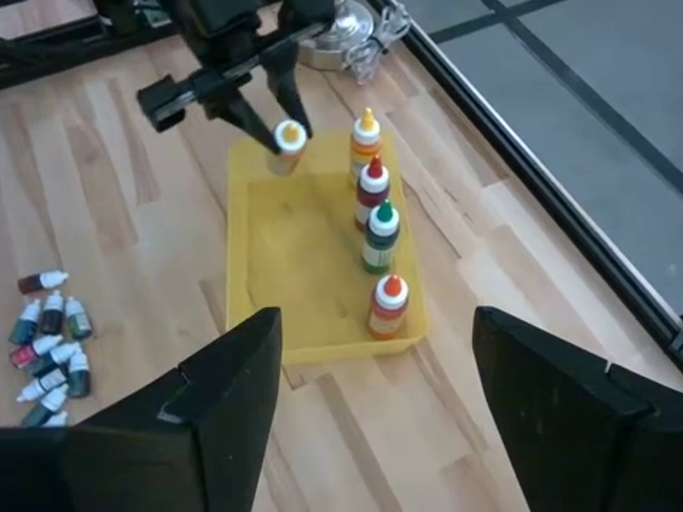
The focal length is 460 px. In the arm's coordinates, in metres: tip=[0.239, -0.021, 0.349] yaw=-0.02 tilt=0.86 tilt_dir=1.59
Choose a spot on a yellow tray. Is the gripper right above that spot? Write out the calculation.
Yellow tray: at (293, 270)
Spot straight below the gripper: (374, 458)
Offset right in the image ≈ -0.085 m
Offset up in the image ≈ 0.193 m
Image right, in the arm's axes = (cos(yaw), sin(yaw)) = (cos(-0.02), sin(-0.02)) = (1.000, -0.020)
Image up, in the arm's axes = (-sin(yaw), cos(yaw)) = (0.020, 1.000)
Move = offset right × image right + offset up × image up = -0.085 × (1.000, -0.020) + 0.193 × (0.020, 1.000) = (-0.081, 0.195) m
Goal = tip + move = (0.239, -0.021) + (-0.081, 0.195) = (0.158, 0.174) m
Distance to move = √((-0.081)² + 0.195²) = 0.211 m
Lined up (within 0.02 m)? 0.211 ≥ 0.02, so no
